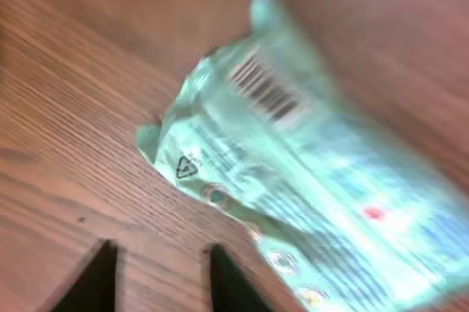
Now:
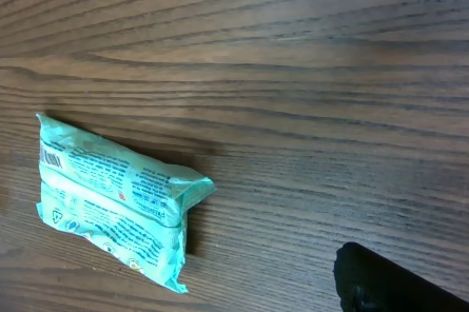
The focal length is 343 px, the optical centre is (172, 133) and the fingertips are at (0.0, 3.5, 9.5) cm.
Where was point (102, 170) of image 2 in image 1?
[369, 164]
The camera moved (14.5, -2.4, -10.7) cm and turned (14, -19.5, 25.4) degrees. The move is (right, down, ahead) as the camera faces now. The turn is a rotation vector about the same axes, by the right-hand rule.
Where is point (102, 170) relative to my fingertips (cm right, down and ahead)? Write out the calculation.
In image 1: (369, 164)
Lens distortion: small
Without the rotation = (369, 164) rotated by (-14, 19.5, -25.4) degrees = (589, 120)
Shift in x = 589 - 102 = 487 px
Pixels from centre = 589 - 172 = 417 px
Depth = (focal length * move right - pixels from centre * move ahead) / shift = (343 * 14.5 - 417 * (-10.7)) / 487 = (4973.5 - (-4461.9)) / 487 = 9435.4 / 487 = 19.4 cm
Right of the camera = (x - centre x) * depth / focal length = (102 - 172) * 19.4 / 343 = -4.0 cm
Down from the camera = (y - centre y) * depth / focal length = (170 - 133) * 19.4 / 343 = 2.1 cm
From the fingertips = (right, down, depth) - fingertips = (-4.0, 2.1, 19.4) - (0.0, 3.5, 9.5) = (-4.0, -1.4, 9.9) cm
If I closed now, would that point be between the fingertips? no
